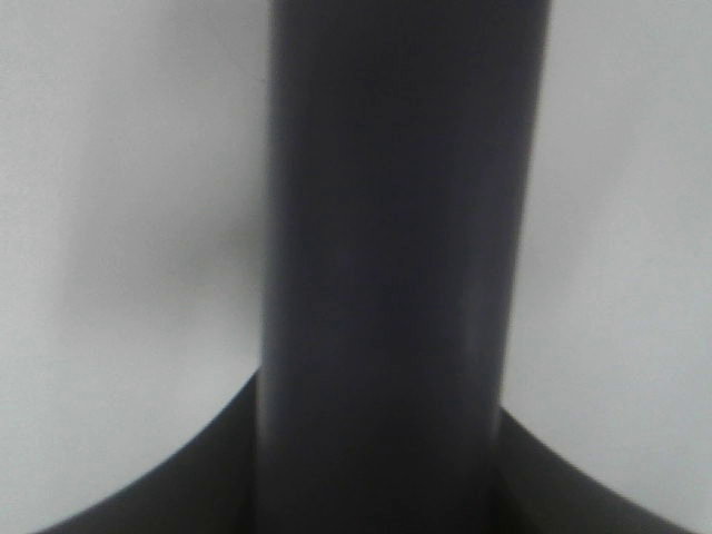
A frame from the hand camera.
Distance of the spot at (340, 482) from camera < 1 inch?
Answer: nope
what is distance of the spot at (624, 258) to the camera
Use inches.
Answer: roughly 8.4 inches
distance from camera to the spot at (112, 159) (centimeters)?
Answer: roughly 15.0 centimeters
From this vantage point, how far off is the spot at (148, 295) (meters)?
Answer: roughly 0.164 meters
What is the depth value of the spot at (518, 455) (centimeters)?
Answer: roughly 7.8 centimeters
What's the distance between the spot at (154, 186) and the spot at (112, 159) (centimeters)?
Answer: roughly 1.2 centimeters
